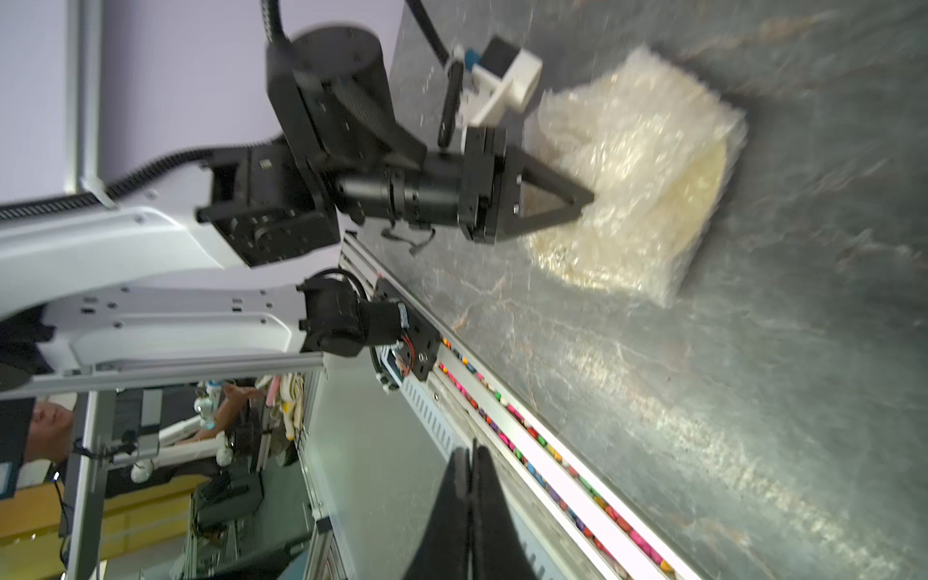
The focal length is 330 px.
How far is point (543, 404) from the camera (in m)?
0.29
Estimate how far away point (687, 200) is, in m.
0.20
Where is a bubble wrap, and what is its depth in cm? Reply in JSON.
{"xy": [643, 134], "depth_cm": 21.1}
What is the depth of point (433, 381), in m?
0.41
